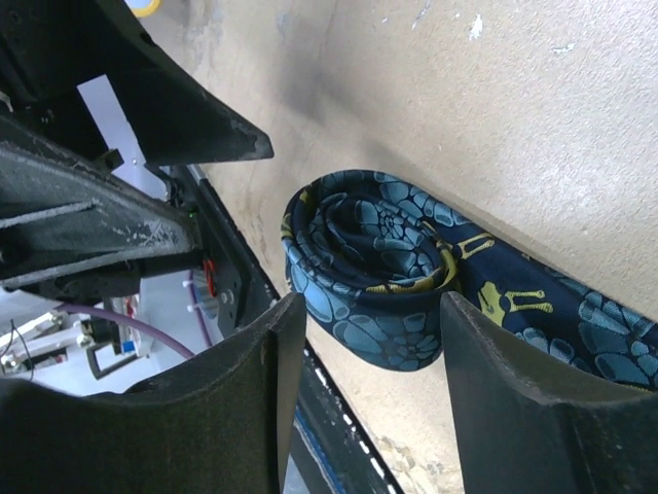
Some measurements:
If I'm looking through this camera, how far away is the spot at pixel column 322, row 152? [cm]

approximately 26.0 cm

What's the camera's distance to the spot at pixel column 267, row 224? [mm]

approximately 348 mm

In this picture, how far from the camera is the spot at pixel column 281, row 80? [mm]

approximately 286 mm

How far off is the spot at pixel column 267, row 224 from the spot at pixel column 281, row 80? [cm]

approximately 10.8 cm

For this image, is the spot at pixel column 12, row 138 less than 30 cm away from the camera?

yes

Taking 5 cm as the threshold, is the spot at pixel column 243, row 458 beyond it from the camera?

yes

